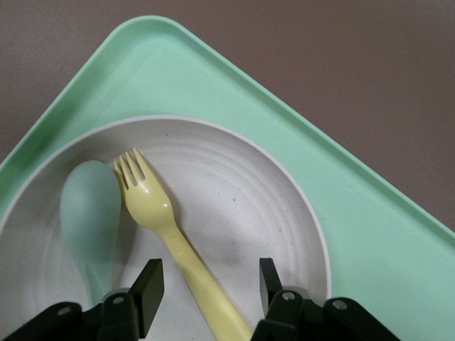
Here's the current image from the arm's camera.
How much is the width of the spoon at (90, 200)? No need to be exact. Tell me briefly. Around 30 mm, I'd say.
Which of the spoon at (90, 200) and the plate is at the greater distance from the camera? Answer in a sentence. It's the plate.
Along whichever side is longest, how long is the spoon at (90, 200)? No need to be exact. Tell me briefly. Estimated 69 mm.
